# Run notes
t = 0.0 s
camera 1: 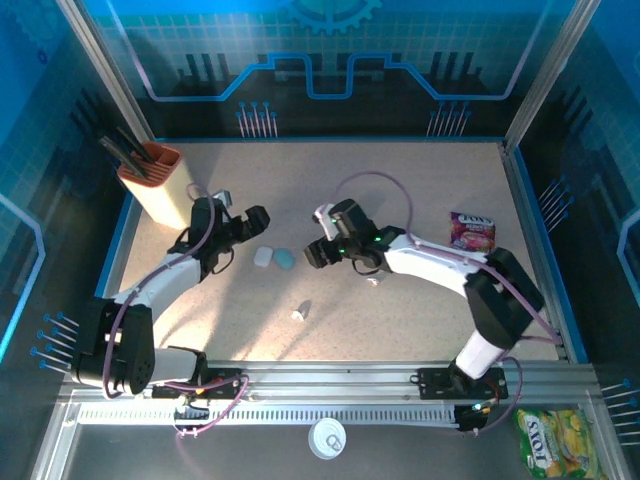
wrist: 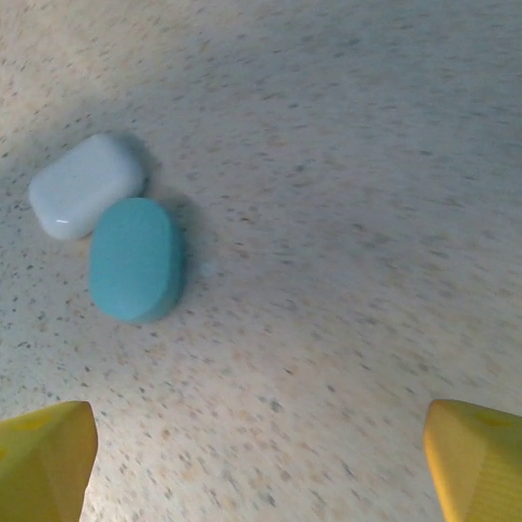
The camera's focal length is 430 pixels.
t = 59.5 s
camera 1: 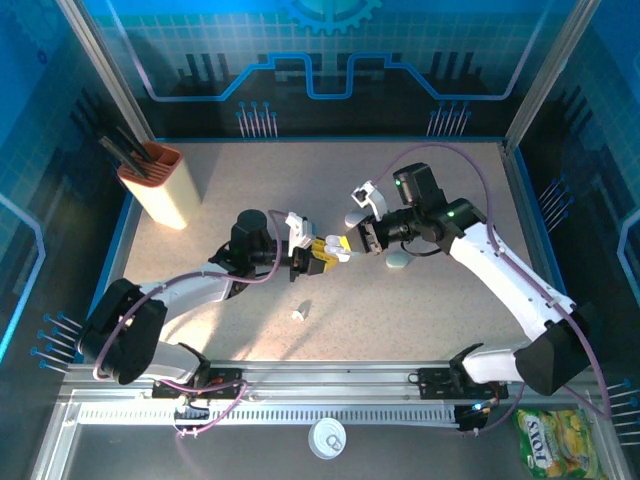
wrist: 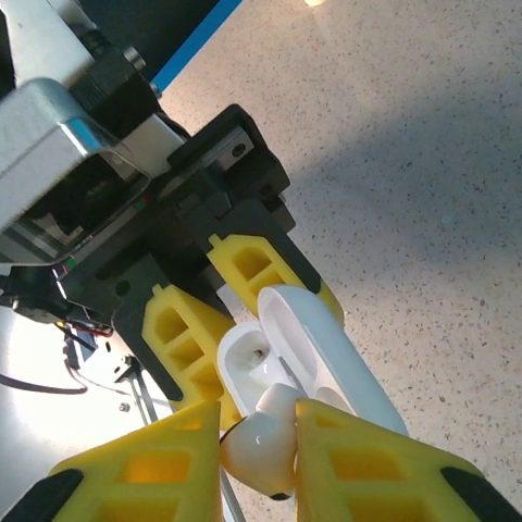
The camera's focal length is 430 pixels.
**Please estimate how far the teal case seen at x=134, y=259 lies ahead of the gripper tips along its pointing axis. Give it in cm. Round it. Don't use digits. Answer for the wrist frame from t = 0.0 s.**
eleven centimetres

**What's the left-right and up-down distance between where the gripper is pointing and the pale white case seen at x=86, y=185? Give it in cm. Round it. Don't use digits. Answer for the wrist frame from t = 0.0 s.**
left: nine centimetres, up: one centimetre

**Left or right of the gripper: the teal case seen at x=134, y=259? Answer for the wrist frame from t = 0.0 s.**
left

